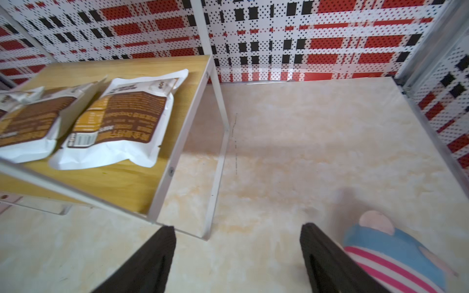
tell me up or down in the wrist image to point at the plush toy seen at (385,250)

Go down to aim at the plush toy seen at (385,250).

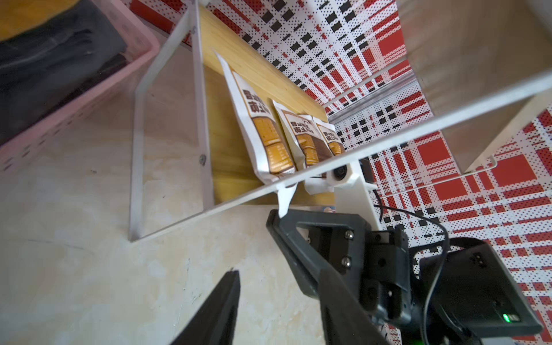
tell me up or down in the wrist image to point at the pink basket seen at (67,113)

Go up to aim at the pink basket seen at (67,113).

